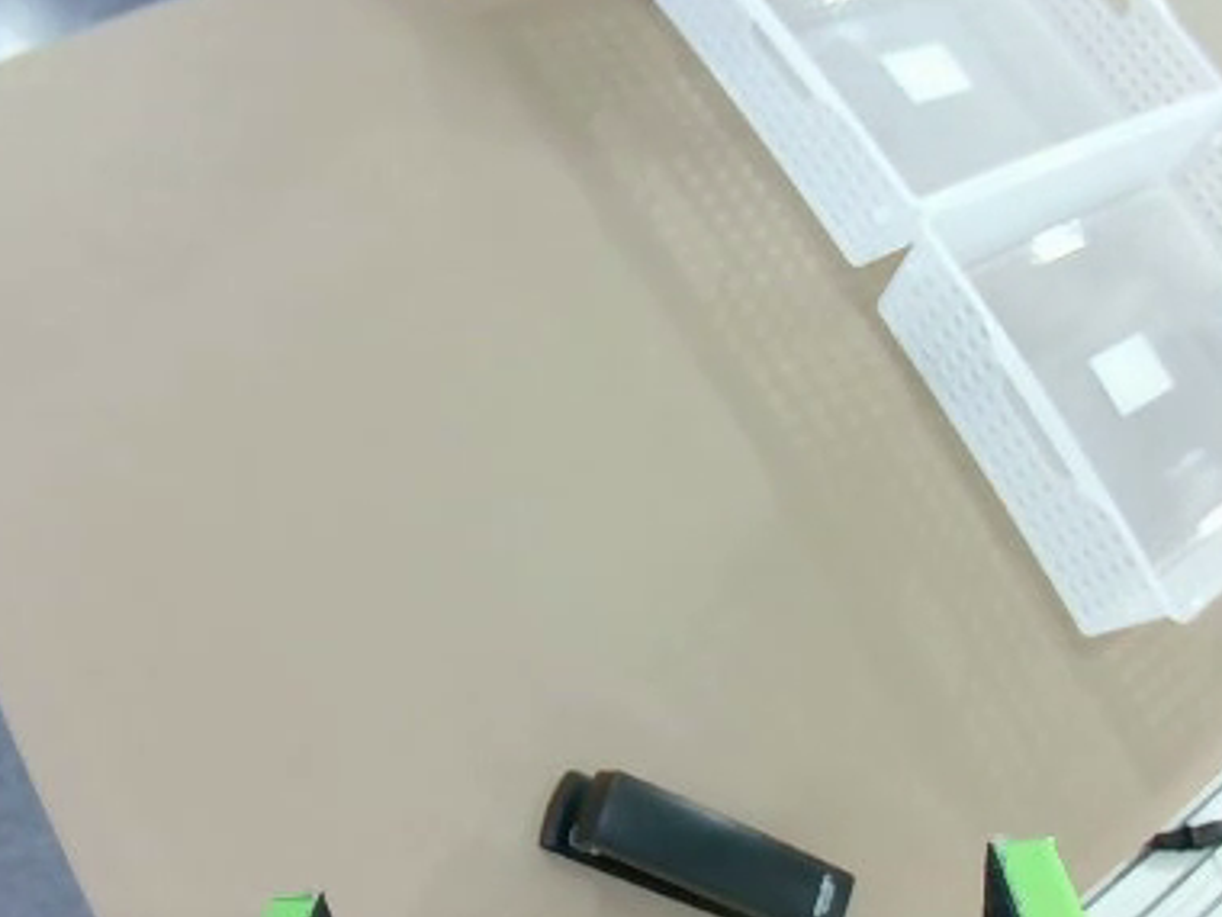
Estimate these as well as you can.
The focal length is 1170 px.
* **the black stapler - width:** 1.4 inches
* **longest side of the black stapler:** 4.8 inches
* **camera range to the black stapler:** 16.2 inches
